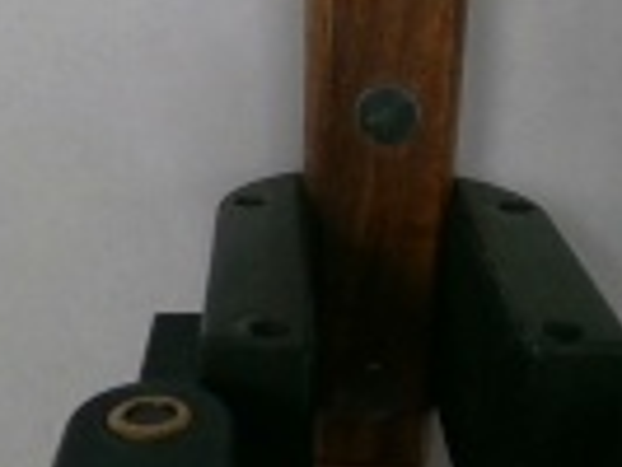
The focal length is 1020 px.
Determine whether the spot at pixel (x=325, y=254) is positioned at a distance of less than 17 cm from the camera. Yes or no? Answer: Yes.
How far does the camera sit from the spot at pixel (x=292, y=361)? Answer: That's 6.9 cm.
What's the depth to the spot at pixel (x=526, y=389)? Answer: Somewhere near 7.0 cm.
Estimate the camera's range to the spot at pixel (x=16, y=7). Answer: Roughly 10.0 cm.
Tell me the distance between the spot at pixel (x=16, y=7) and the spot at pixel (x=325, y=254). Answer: Just about 4.3 cm.
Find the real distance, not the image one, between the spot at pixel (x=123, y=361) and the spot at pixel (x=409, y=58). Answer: 4.9 cm
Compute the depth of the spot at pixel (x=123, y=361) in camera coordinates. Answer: It's roughly 10.9 cm from the lens.
